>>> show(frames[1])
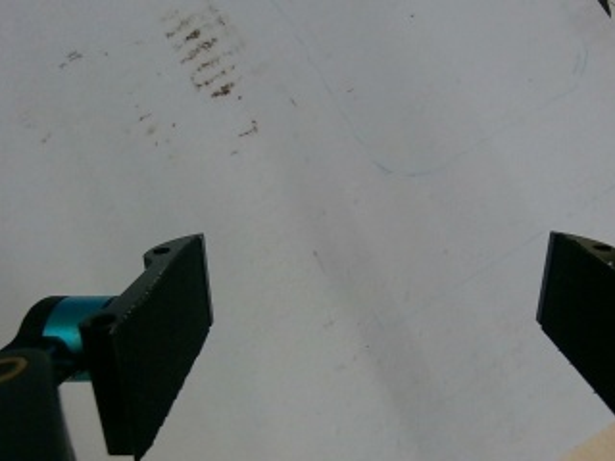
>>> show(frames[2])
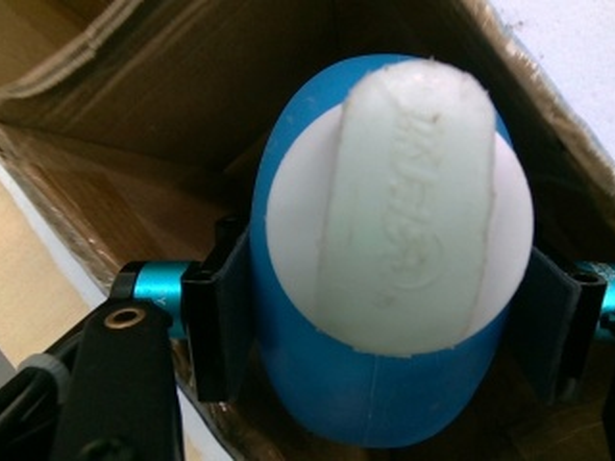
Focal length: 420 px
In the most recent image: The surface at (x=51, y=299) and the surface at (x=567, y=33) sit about 0.37 metres from each other.
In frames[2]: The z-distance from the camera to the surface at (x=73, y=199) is 0.10 metres.
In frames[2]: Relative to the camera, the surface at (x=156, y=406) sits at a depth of 0.05 metres.
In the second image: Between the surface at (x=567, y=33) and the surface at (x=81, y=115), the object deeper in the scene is the surface at (x=567, y=33).
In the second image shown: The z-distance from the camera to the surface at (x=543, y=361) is 0.08 metres.
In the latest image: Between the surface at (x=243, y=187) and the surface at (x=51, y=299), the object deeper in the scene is the surface at (x=51, y=299).
